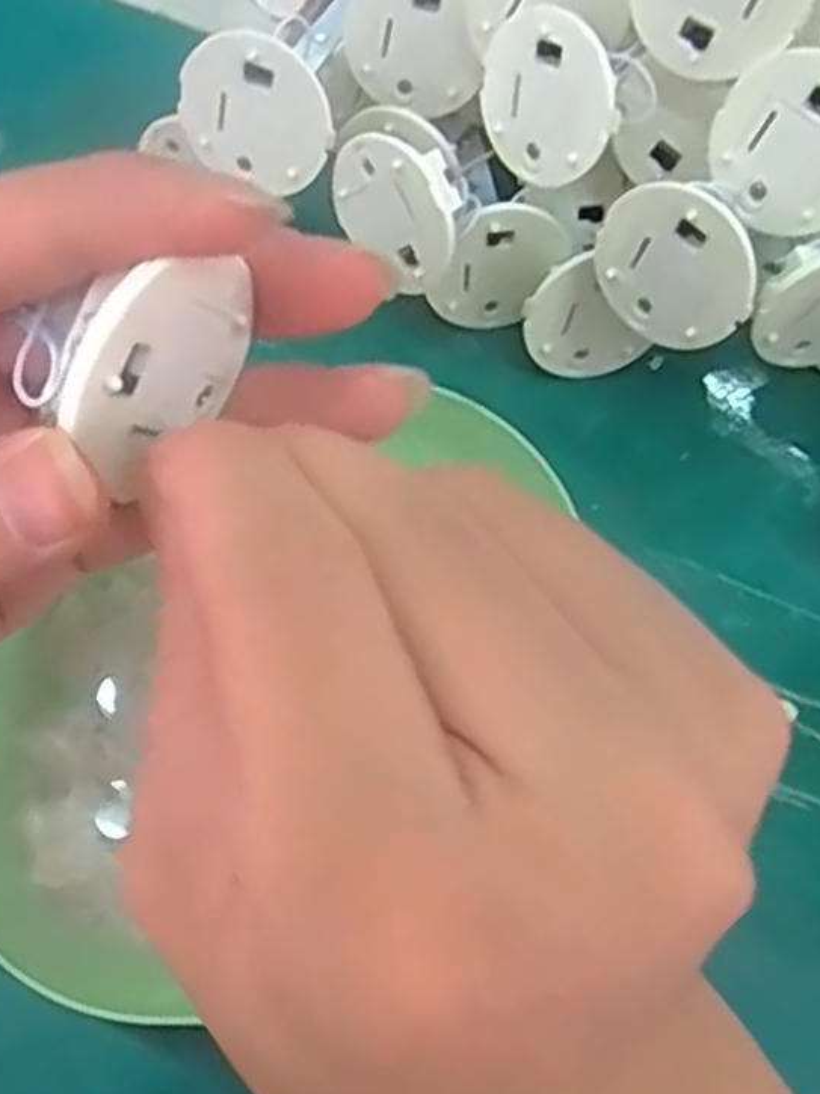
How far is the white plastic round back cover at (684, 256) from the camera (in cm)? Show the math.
Edges: (675, 182), (675, 350)
Actual size ≈ 3.9 cm
Apparent size = 350 - 182 = 168 px
Focal length ≈ 1030 px
Depth = focal length × actual size / apparent size = 1030 × 3.9 / 168 = 23.9 cm
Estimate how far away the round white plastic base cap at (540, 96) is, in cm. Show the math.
Edges: (548, 4), (548, 188)
Actual size ≈ 4.4 cm
Apparent size = 188 - 4 = 184 px
Depth = focal length × actual size / apparent size = 1030 × 4.4 / 184 = 24.6 cm
